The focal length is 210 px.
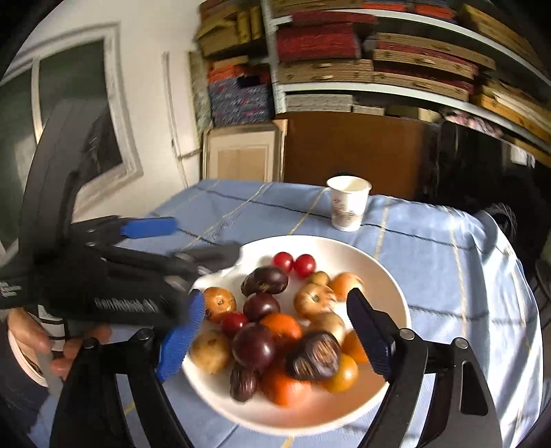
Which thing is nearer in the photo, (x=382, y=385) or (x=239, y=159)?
(x=382, y=385)

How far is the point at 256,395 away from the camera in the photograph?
0.159 meters

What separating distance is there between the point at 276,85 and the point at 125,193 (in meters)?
1.133

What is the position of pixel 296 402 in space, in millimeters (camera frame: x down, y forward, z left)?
(134, 131, -15)

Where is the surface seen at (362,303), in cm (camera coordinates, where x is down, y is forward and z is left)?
(3.3, 9.4, -4.2)

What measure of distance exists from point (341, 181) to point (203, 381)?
0.362 metres

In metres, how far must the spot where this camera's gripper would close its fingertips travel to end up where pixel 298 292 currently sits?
0.106

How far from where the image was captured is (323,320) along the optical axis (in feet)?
0.597

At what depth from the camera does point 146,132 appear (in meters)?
1.061

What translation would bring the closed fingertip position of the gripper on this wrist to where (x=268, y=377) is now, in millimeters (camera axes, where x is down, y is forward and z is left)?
(78, 14, 8)

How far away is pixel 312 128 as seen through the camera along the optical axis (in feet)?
3.541

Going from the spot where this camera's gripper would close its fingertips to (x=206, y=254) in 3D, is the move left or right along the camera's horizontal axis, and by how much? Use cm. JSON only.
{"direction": "left", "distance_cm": 4.0}

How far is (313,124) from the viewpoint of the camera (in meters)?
1.067

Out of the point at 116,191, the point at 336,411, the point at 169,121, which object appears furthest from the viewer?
the point at 169,121

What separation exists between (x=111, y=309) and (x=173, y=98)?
1.551m

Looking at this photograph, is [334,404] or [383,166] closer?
[334,404]

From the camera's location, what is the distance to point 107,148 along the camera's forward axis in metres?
0.929

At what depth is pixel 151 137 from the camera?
1.103 m

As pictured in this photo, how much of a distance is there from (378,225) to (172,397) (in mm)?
418

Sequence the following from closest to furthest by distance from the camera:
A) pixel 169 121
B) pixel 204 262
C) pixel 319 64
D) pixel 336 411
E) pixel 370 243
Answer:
pixel 204 262
pixel 336 411
pixel 370 243
pixel 319 64
pixel 169 121

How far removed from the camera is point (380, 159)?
0.976 metres

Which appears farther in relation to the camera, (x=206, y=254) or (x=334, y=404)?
(x=334, y=404)

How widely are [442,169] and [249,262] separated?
1017 mm

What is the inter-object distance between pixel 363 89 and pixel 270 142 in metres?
0.628

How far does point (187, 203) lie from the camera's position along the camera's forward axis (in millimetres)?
525

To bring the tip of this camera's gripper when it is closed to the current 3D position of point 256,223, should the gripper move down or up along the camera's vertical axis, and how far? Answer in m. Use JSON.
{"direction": "up", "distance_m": 0.060}

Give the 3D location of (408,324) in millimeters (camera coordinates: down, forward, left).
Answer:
(90, 171, -134)
